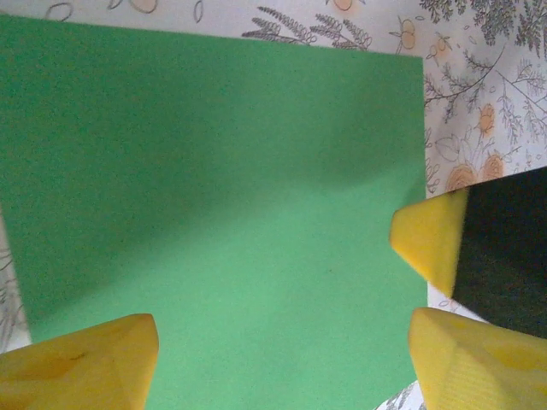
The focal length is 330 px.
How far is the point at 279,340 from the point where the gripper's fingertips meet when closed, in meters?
0.063

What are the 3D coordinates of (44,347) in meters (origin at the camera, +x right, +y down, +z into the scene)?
(-0.051, 0.031, 0.073)

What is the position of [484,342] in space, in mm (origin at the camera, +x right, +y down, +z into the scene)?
(44, 29, 70)

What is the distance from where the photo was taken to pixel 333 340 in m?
0.168

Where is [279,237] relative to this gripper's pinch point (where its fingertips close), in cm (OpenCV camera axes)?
(0.0, -2.1, 5.1)

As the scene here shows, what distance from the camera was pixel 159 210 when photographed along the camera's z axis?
4.62 inches

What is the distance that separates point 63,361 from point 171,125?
3.03 inches

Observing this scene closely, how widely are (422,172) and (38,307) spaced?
0.190m

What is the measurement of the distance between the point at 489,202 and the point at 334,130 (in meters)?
0.076

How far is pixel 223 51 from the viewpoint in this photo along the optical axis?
0.124 metres

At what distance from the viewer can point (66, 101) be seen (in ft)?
0.327

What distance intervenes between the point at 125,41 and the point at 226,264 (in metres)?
0.086

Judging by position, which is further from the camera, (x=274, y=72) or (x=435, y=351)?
(x=274, y=72)

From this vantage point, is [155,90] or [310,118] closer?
[155,90]

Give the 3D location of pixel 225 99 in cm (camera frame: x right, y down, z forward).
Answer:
(-1.9, -4.0, 12.6)

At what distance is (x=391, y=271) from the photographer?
18.7 centimetres

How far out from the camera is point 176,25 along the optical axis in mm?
114

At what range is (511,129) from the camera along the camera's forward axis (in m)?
0.244

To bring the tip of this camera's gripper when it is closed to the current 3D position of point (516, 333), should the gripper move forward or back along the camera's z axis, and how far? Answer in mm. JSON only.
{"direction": "back", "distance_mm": 20}

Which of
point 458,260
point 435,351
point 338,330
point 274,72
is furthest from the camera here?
point 338,330

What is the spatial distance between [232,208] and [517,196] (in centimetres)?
9.4

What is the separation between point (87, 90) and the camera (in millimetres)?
102

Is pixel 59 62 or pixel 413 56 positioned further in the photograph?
pixel 413 56

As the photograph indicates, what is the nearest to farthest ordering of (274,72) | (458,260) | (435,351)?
(435,351) < (458,260) < (274,72)

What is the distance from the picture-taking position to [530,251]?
9.1 centimetres

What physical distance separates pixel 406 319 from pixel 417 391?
0.055m

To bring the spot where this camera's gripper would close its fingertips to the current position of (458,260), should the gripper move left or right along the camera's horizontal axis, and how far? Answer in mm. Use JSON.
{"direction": "right", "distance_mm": 56}
